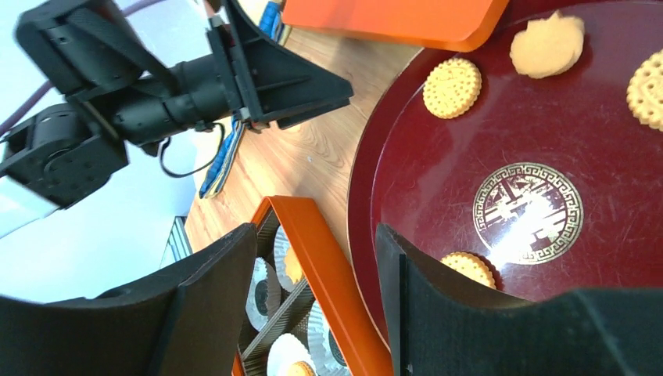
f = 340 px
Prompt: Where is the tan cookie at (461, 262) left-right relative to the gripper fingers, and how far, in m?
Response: Right by 0.11 metres

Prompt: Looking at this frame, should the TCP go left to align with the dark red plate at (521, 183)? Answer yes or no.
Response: No

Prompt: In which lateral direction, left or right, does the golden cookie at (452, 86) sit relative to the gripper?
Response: Right

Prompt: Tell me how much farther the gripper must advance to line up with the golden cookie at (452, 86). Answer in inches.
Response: 6 inches

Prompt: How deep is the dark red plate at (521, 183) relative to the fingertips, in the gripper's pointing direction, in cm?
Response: 7 centimetres

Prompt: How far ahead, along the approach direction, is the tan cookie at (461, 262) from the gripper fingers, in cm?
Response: 4 centimetres

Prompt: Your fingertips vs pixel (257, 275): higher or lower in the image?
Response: Higher

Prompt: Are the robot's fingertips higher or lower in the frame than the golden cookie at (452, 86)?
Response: Lower

